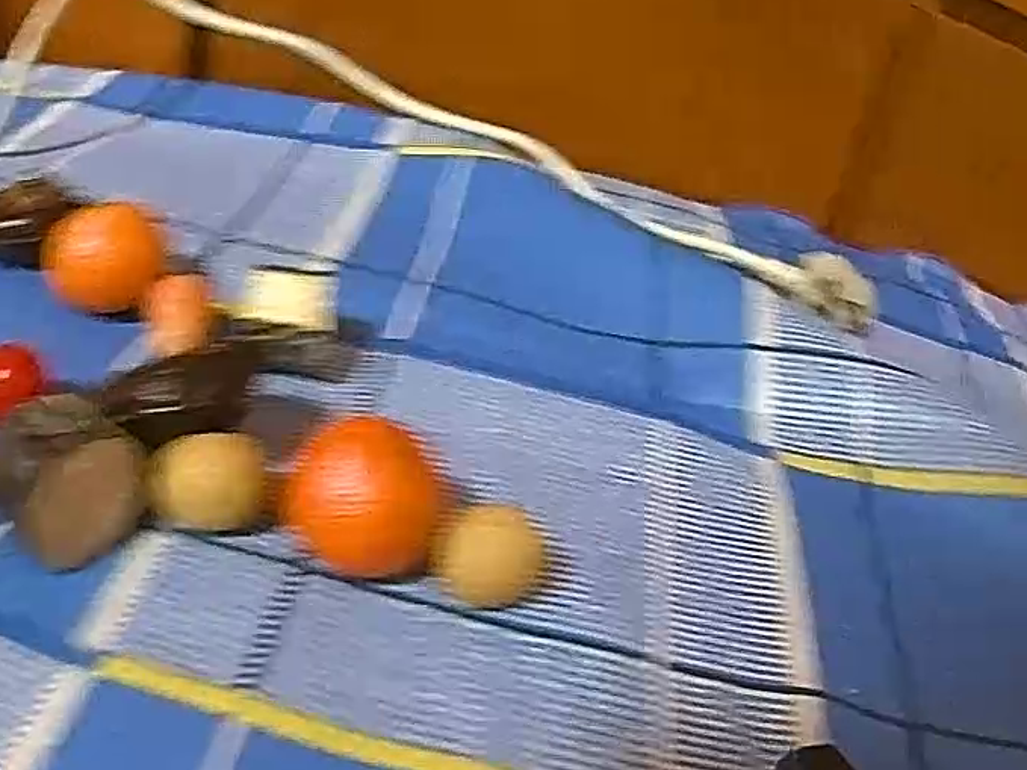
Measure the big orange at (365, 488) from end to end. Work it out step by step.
Physical span ≈ 3.7 cm
Opposite edges: (339, 570), (388, 421)
Span in the image = √((388 − 339)² + (570 − 421)²) = 157 px
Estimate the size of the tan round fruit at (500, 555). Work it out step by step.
Physical span ≈ 2.7 cm
Opposite edges: (434, 555), (546, 555)
Span in the image = 546 − 434 = 112 px
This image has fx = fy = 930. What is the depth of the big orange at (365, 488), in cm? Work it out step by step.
Depth = focal length × physical span ÷ span in the image = 930 × 3.7 ÷ 157 = 21.9 cm
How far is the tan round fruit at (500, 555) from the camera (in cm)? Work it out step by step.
Depth = focal length × physical span ÷ span in the image = 930 × 2.7 ÷ 112 = 22.4 cm
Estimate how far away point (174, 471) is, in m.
0.225
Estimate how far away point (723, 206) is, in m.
0.487
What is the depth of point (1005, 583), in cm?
26.2
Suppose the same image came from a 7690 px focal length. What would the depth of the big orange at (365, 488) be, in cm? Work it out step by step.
Depth = focal length × physical span ÷ span in the image = 7690 × 3.7 ÷ 157 = 181.2 cm
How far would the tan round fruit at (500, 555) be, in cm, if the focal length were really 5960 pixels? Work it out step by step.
Depth = focal length × physical span ÷ span in the image = 5960 × 2.7 ÷ 112 = 143.7 cm
